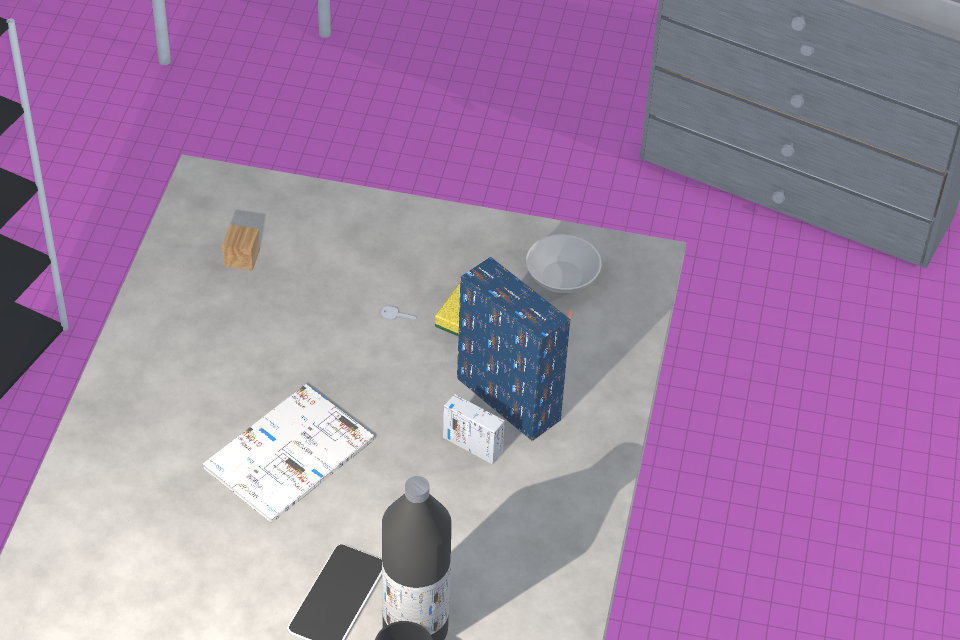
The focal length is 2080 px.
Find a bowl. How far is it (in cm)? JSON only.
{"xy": [563, 263], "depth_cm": 322.6}
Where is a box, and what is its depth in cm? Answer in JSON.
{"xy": [512, 348], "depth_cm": 289.7}
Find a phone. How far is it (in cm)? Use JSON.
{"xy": [337, 595], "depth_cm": 279.7}
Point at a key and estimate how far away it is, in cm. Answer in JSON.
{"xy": [394, 313], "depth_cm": 314.7}
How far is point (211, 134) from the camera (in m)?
4.63
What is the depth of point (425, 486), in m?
2.54
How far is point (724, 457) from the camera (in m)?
4.07
